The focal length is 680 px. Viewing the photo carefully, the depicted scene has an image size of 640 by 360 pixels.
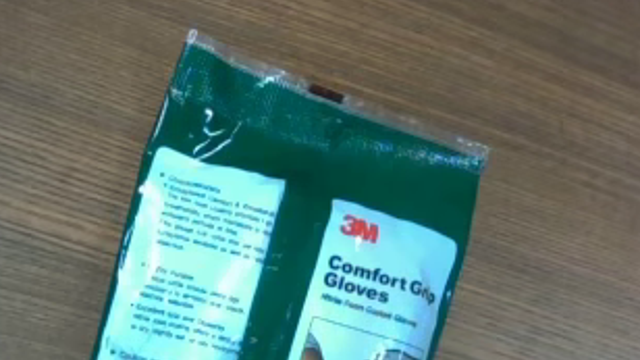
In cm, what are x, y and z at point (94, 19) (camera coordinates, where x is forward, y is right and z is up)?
(26.4, -8.9, 6.3)

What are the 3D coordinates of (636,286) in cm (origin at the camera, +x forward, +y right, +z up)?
(32.3, 14.3, -4.9)

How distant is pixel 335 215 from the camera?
0.870 ft

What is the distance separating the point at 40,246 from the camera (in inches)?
9.53

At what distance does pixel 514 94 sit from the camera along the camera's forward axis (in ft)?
1.045

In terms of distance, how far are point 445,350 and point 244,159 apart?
0.118 meters

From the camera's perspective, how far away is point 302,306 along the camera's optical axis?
0.835ft

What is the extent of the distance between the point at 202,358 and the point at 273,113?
9.9 cm

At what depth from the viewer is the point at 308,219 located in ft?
0.857

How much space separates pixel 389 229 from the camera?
10.69 inches

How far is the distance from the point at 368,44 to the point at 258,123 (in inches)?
2.63

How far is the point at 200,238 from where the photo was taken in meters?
0.247

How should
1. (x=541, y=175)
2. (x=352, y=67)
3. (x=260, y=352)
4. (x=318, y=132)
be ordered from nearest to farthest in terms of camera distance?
(x=260, y=352)
(x=318, y=132)
(x=352, y=67)
(x=541, y=175)

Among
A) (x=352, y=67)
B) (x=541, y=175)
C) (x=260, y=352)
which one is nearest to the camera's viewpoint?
(x=260, y=352)

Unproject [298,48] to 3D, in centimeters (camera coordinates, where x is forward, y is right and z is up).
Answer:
(28.9, -1.0, 5.4)

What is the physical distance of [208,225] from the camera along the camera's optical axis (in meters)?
0.249

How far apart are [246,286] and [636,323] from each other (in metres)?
0.186

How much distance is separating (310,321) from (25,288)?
10.8cm

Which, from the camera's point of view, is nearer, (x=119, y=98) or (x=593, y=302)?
(x=119, y=98)

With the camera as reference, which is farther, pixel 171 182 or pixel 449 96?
pixel 449 96

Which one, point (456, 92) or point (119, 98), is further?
point (456, 92)

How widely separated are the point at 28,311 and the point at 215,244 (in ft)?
0.244

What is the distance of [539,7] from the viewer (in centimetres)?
33.1
